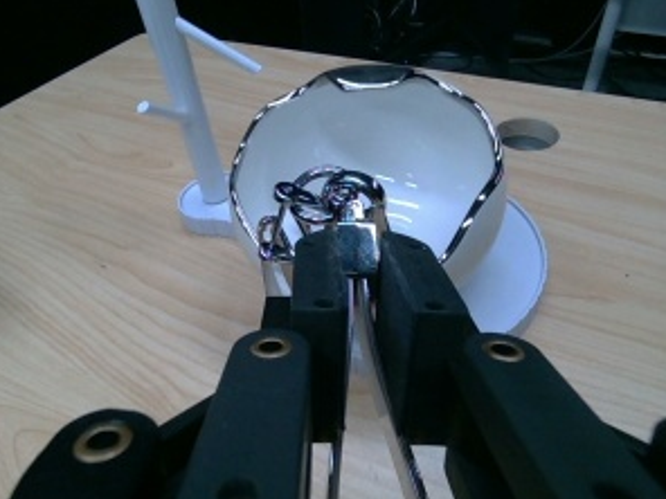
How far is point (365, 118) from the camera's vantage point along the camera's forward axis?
0.29 meters

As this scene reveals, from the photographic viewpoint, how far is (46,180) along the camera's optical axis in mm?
431

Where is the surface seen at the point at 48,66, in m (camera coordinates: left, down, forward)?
(0.454, -0.293, 0.766)

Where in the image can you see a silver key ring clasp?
(338, 201)

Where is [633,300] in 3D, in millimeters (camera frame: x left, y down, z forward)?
(-164, 28, 271)

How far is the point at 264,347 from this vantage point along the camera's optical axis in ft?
0.24

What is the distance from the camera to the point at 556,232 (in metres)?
0.32

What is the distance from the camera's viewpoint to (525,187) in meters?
0.35

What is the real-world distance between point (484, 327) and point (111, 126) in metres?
0.42

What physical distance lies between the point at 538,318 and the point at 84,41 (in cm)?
84.2

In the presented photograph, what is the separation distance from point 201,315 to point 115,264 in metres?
0.09

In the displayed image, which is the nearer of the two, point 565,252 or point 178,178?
point 565,252

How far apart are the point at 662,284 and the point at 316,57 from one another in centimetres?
42.1

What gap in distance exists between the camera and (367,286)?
110mm

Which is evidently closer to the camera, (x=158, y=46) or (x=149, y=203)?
(x=158, y=46)

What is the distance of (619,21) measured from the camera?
1.39 m

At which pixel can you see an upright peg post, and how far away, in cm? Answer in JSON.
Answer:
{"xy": [183, 88], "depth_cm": 29.5}

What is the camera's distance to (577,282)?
28.5cm

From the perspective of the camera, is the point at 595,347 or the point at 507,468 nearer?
the point at 507,468
